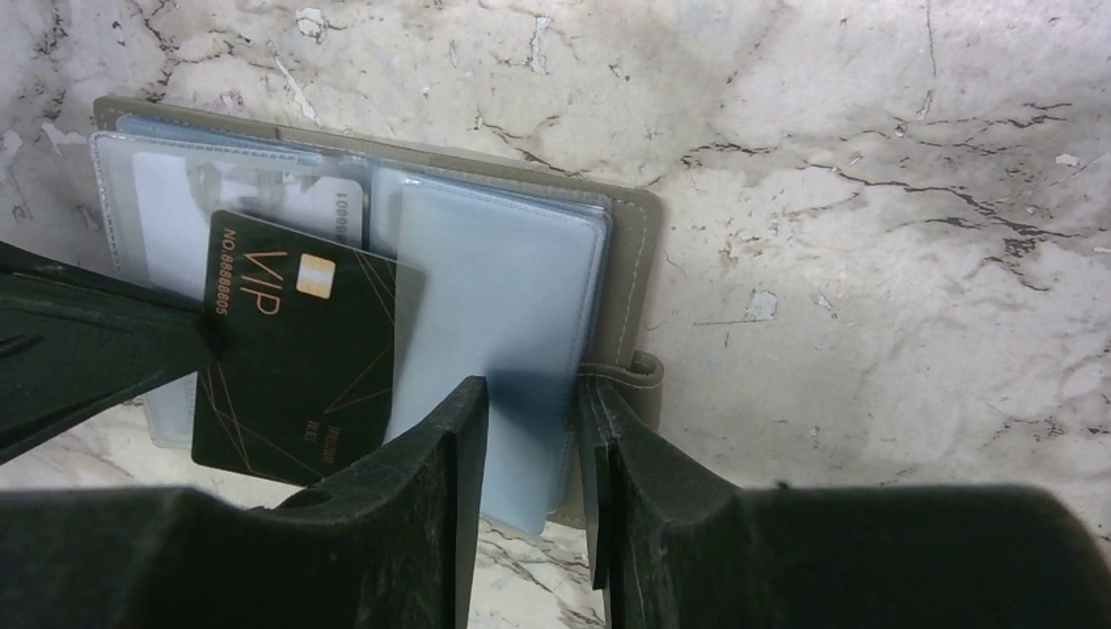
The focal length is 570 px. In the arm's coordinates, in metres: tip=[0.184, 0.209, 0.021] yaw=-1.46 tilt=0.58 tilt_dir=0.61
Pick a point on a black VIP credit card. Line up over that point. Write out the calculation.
Black VIP credit card: pixel (291, 418)
Where the gripper would land: (533, 388)
Offset right in the picture: about -0.070 m
Offset up in the picture: about -0.015 m
Picture right, in the arm's axes = (cos(yaw), sin(yaw)) = (cos(-1.46), sin(-1.46)) = (0.111, -0.994)
Picture up, in the arm's axes = (-sin(yaw), cos(yaw)) = (0.994, 0.111)
Move = offset right * picture right + offset up * picture up = -0.070 * (0.111, -0.994) + (-0.015) * (0.994, 0.111) = (-0.023, 0.068) m
Target = tip + move = (0.184, 0.209) + (-0.023, 0.068) = (0.161, 0.277) m
Length of the move = sqrt((-0.023)^2 + 0.068^2) = 0.072 m
Lined up already (within 0.02 m)? 0.072 >= 0.02, so no
